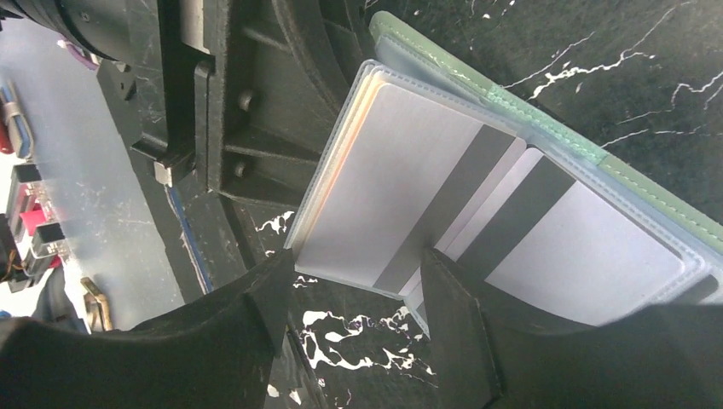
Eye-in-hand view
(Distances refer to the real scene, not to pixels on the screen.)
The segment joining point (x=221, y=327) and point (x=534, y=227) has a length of 9.6 centimeters.
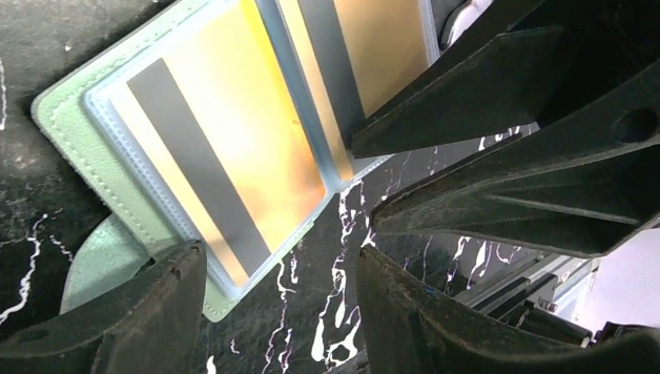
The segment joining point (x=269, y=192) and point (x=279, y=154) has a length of 1.4 centimeters.
